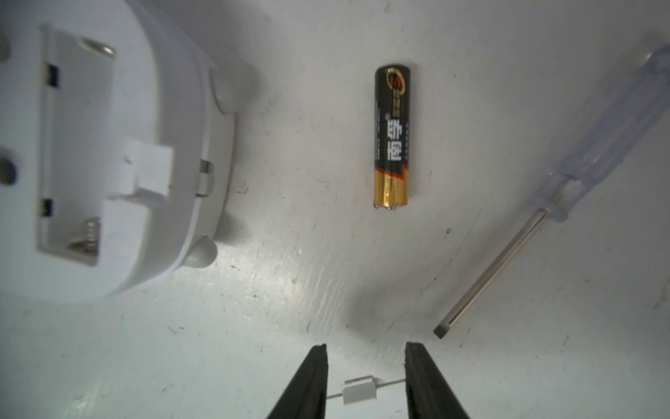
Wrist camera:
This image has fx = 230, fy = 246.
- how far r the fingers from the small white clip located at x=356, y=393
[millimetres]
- about 41 millimetres
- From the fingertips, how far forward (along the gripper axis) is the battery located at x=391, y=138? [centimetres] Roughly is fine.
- about 3 centimetres
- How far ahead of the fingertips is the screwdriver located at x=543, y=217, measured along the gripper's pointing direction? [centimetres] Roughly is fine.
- about 3 centimetres
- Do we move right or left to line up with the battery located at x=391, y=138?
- right
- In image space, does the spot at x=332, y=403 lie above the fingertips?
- no
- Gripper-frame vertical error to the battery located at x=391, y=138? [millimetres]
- 73 millimetres up
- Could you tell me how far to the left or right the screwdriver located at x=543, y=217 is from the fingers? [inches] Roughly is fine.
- 3 inches right
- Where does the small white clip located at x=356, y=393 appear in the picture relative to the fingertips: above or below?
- below
